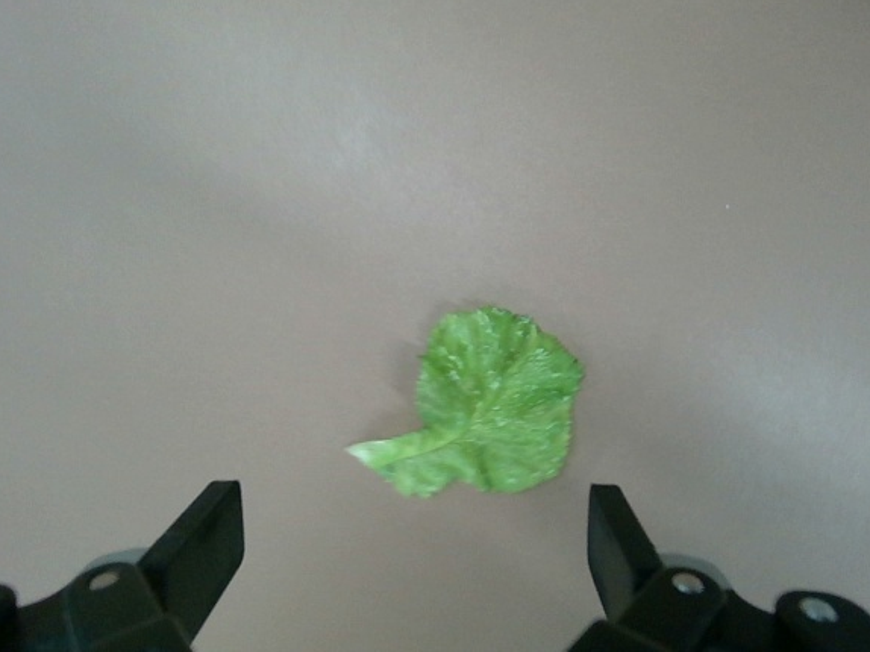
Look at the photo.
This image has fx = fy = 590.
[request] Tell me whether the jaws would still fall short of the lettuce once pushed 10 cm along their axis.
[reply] Yes.
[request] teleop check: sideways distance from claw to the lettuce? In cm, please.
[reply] Right by 4.2 cm.
